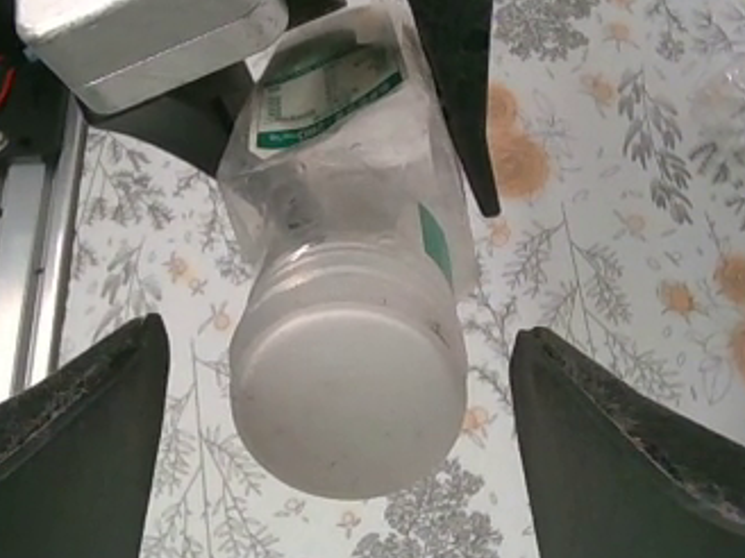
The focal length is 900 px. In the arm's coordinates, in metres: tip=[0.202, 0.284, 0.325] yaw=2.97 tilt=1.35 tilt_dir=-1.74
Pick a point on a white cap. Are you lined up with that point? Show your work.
White cap: at (350, 364)
Going straight down, the gripper lands at: (337, 344)
Gap right in the image ≈ 0.003 m
Gap up in the image ≈ -0.006 m
Image right, in the arm's axes = (cos(yaw), sin(yaw)) = (cos(2.97), sin(2.97)) = (-0.985, 0.171)
Image up, in the arm's axes = (-sin(yaw), cos(yaw)) = (-0.171, -0.985)
Move = gap right × image right + gap up × image up = 0.003 × (-0.985, 0.171) + (-0.006) × (-0.171, -0.985) = (-0.002, 0.006) m
Goal = tip + move = (0.202, 0.284) + (-0.002, 0.006) = (0.200, 0.290) m
Distance to move = √((-0.002)² + 0.006²) = 0.006 m
Lined up (within 0.02 m)? 0.006 < 0.02, so yes
